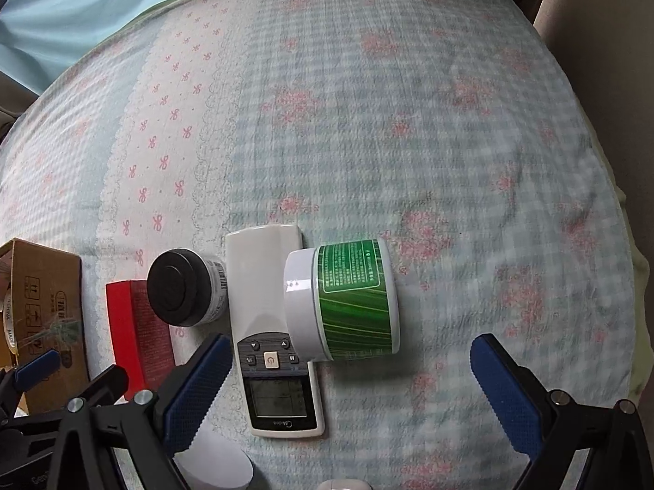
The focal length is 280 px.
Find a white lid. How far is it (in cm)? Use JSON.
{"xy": [301, 318], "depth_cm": 13.7}
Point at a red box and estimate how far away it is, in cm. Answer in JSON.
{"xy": [142, 341], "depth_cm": 16.8}
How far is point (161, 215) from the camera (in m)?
0.216
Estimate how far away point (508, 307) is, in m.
0.189
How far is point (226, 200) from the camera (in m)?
0.213
